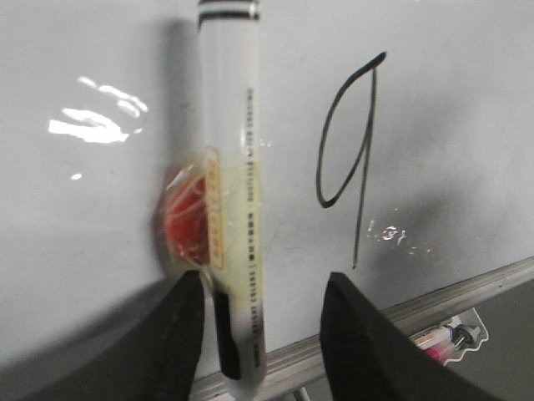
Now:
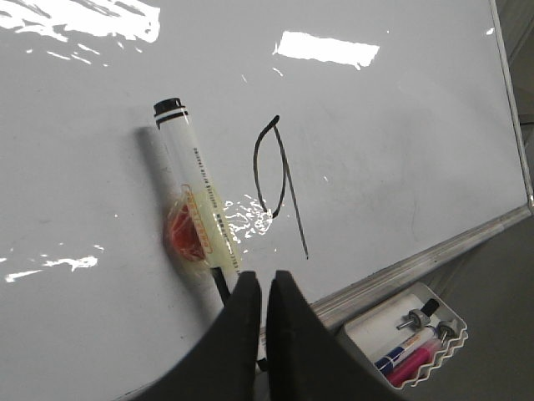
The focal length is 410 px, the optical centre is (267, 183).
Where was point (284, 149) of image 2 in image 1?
[376, 108]
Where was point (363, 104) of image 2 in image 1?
[500, 64]
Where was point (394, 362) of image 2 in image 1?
hidden
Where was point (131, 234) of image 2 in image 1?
[103, 202]
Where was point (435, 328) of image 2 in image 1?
[452, 329]
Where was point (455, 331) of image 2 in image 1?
[475, 339]
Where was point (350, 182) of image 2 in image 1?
[443, 173]
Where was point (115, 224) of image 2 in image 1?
[79, 182]
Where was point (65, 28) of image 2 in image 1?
out of view
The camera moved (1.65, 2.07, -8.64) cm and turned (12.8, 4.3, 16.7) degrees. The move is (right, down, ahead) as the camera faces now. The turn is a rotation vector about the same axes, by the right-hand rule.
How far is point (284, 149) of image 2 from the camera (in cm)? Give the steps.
Match in image 1: (376, 108)
Lens distortion: small
Without the rotation = (376, 108) rotated by (-12.8, -4.3, -16.7) degrees = (330, 177)
Shift in x = 330 − 284 = 46 px
Pixels from centre = 330 − 267 = 63 px
Depth = (focal length × move right − pixels from centre × move ahead) / shift = (410 × 1.65 − 63 × (-8.64)) / 46 = (676.5 − (-544.32)) / 46 = 1220.82 / 46 = 26.5 cm
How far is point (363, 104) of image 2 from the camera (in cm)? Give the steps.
Match in image 1: (500, 64)
Lens distortion: small
Without the rotation = (500, 64) rotated by (-12.8, -4.3, -16.7) degrees = (423, 108)
Shift in x = 423 − 363 = 60 px
Pixels from centre = 423 − 267 = 156 px
Depth = (focal length × move right − pixels from centre × move ahead) / shift = (410 × 1.65 − 156 × (-8.64)) / 60 = (676.5 − (-1347.84)) / 60 = 2024.34 / 60 = 33.7 cm
